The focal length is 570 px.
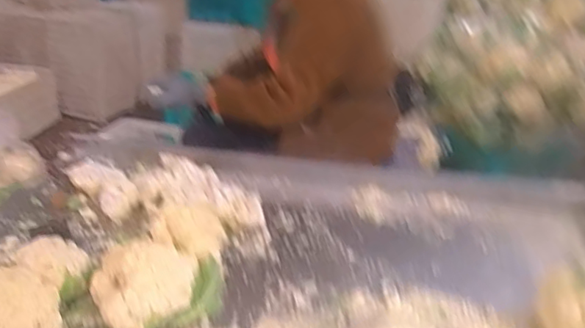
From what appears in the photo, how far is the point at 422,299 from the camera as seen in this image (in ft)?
3.66

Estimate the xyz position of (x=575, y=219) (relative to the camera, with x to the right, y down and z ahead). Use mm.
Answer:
(588, 123, 1380)

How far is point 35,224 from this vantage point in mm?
1183

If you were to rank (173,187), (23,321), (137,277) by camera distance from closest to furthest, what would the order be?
(23,321) < (137,277) < (173,187)

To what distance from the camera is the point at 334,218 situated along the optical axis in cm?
135.1

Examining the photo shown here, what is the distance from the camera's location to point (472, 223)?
1.38 m

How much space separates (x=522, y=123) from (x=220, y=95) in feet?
3.59

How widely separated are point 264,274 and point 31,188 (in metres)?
0.68

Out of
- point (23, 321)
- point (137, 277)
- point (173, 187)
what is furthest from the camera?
point (173, 187)

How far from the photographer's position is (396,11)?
91.21 inches

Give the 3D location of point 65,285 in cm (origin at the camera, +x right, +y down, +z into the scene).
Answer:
(-39.6, 21.3, 93.9)

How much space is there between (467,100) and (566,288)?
118.6cm

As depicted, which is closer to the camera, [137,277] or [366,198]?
[137,277]

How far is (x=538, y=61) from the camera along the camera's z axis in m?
1.99

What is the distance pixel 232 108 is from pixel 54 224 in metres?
0.52

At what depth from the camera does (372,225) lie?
4.422 feet

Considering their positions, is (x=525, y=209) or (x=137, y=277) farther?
(x=525, y=209)

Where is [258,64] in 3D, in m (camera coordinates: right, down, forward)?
(-0.119, -0.309, 1.826)

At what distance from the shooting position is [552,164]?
2347 mm

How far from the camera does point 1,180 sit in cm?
155.4

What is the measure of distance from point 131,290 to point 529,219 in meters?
0.92

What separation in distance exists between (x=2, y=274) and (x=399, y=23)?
1.88m

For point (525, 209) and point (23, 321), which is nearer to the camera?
point (23, 321)
